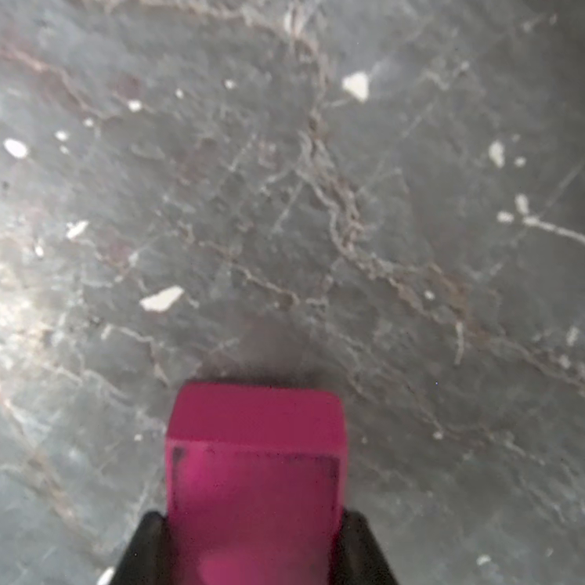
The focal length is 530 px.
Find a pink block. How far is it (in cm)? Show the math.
Position in the image: (254, 455)
Endpoints: (174, 544), (332, 544)
Size in pixels = 332 − 174 = 158 px
True size ≈ 2.6 cm
Distance = focal length × true size / size in pixels = 530 × 2.6 / 158 = 8.7 cm
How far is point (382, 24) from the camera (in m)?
0.08
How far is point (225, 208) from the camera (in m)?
0.08
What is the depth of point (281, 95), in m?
0.08
